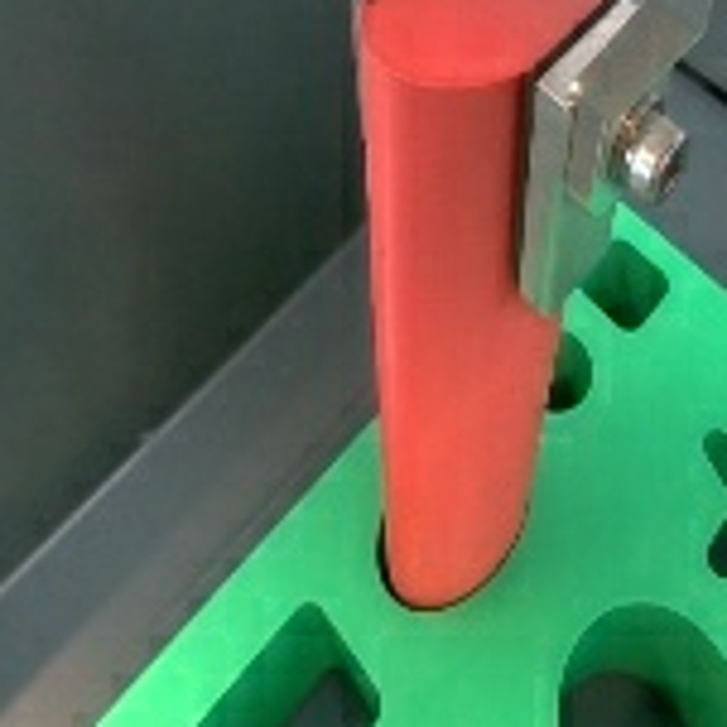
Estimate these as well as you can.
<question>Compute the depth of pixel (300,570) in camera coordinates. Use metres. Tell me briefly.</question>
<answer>Pixel (300,570) sits 0.232 metres from the camera.</answer>
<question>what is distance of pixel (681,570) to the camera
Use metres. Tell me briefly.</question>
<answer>Relative to the camera, pixel (681,570) sits at a depth of 0.216 metres.</answer>
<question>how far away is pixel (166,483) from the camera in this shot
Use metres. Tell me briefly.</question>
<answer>The range from the camera to pixel (166,483) is 0.305 metres.</answer>
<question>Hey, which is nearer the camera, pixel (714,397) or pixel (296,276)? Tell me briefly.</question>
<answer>Of pixel (714,397) and pixel (296,276), the lower depth value goes to pixel (714,397).</answer>
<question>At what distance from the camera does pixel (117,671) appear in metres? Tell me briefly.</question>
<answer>Pixel (117,671) is at a depth of 0.275 metres.</answer>
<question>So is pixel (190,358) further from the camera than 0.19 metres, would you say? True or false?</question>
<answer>True.</answer>
